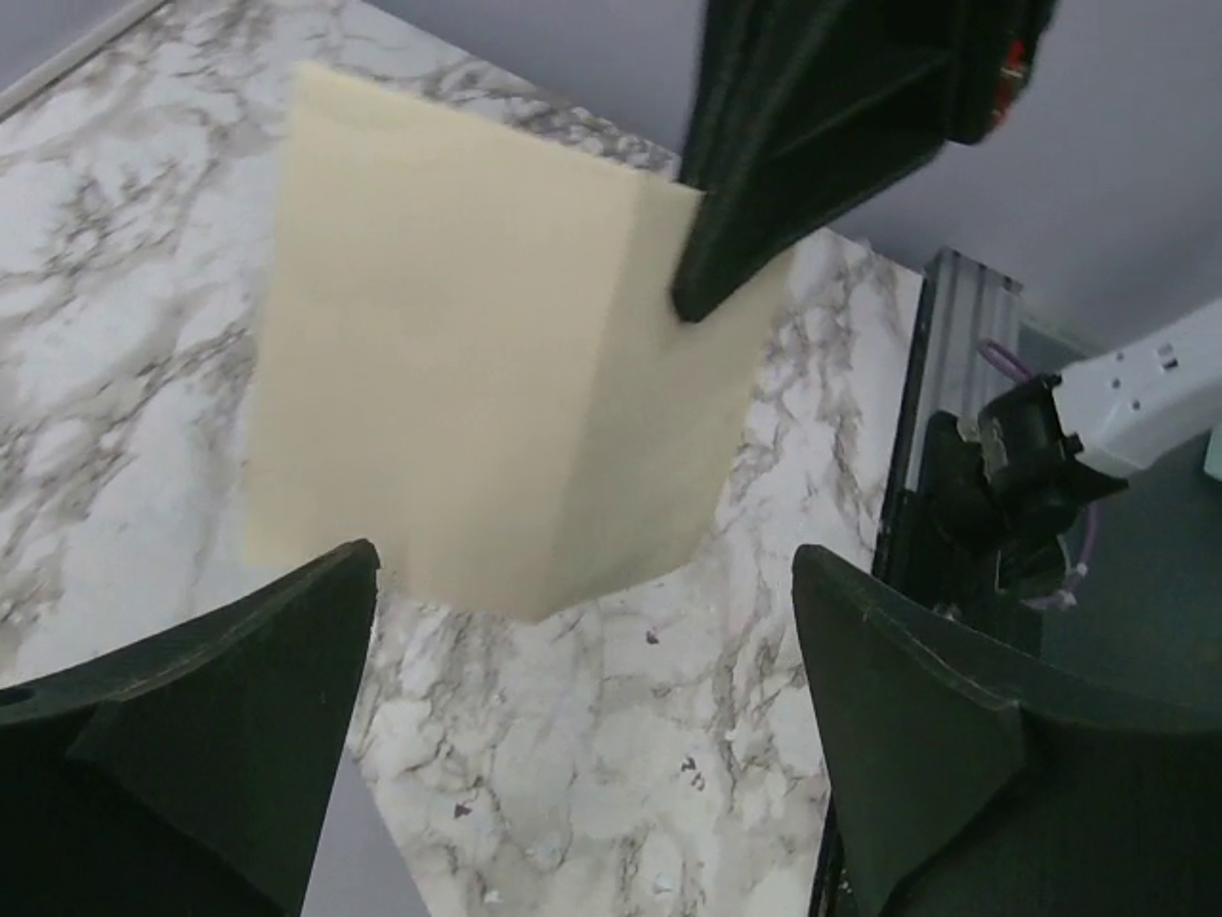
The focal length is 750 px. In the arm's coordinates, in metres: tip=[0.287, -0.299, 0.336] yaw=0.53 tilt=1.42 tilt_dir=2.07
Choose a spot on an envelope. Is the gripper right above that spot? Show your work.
Envelope: at (489, 402)
Where the gripper would land: (466, 788)
Error right in the picture ≈ -0.022 m (measured in the arm's xy plane; from this camera angle, the point appears right of the landing spot)
Error up in the picture ≈ 0.036 m
Picture right, in the arm's axes = (cos(yaw), sin(yaw)) = (cos(0.53), sin(0.53)) = (0.863, 0.506)
Picture up, in the arm's axes = (-sin(yaw), cos(yaw)) = (-0.506, 0.863)
Move = error right · picture right + error up · picture up = -0.022 · (0.863, 0.506) + 0.036 · (-0.506, 0.863) = (-0.037, 0.020) m
New position = tip + move = (0.287, -0.299) + (-0.037, 0.020) = (0.250, -0.279) m
Distance to move = √((-0.037)² + 0.020²) = 0.042 m
Lined up (within 0.02 m)? 0.042 ≥ 0.02, so no
